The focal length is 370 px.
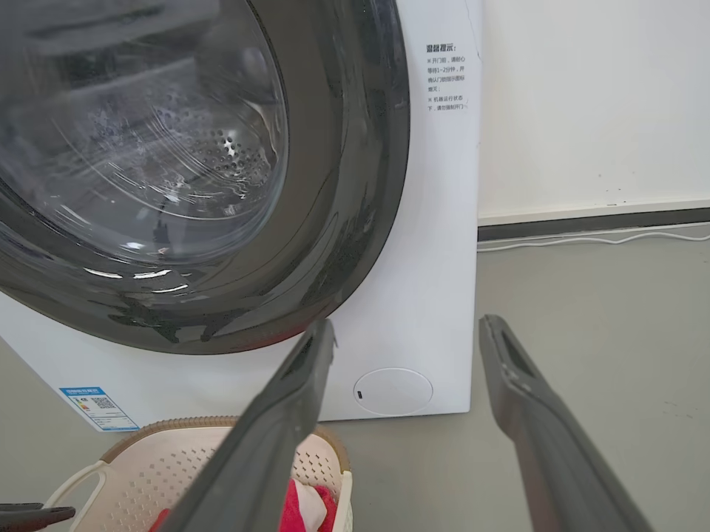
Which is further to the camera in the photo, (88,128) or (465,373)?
(465,373)

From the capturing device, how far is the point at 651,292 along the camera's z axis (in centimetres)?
68.9

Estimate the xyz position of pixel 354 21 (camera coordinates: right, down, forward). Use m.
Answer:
(0.000, -0.160, 0.250)

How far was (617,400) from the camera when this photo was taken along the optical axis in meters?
0.498

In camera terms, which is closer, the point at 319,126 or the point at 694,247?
the point at 319,126

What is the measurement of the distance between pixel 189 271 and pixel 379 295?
0.651 ft

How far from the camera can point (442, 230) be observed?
358 millimetres

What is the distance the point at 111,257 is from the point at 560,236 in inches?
38.61

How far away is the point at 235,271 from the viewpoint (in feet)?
1.241

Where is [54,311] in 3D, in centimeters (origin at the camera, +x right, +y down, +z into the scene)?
(-32.6, 5.1, 42.4)

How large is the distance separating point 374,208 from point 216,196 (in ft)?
0.568

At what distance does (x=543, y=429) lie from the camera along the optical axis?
0.211ft

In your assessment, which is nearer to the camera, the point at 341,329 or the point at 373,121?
the point at 373,121

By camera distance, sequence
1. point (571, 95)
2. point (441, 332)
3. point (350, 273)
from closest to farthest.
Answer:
point (350, 273), point (441, 332), point (571, 95)

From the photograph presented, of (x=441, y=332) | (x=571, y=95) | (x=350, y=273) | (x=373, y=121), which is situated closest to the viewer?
(x=373, y=121)

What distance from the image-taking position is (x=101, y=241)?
0.408 m

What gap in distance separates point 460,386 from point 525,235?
632 mm

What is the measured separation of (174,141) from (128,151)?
0.167 ft

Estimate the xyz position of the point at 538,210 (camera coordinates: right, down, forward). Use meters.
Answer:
(0.498, -0.152, 0.946)

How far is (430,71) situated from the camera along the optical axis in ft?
0.944

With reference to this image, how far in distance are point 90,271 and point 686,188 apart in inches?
49.28

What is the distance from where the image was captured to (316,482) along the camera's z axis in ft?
1.432

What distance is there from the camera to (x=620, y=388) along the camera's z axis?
0.514 m
